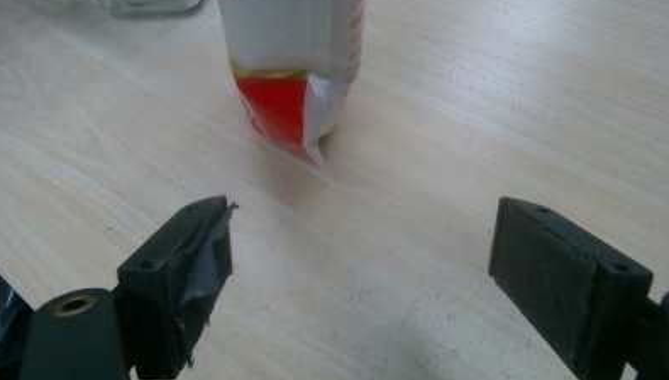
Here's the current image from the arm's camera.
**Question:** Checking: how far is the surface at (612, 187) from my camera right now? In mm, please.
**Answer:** Approx. 183 millimetres

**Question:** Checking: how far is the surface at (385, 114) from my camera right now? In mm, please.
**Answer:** Approx. 207 millimetres

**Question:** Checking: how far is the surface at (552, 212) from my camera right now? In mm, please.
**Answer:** Approx. 87 millimetres

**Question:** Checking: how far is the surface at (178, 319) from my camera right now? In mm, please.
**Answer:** Approx. 67 millimetres

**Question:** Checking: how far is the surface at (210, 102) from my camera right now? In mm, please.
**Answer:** Approx. 209 millimetres

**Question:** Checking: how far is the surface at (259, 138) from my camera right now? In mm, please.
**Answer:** Approx. 195 millimetres

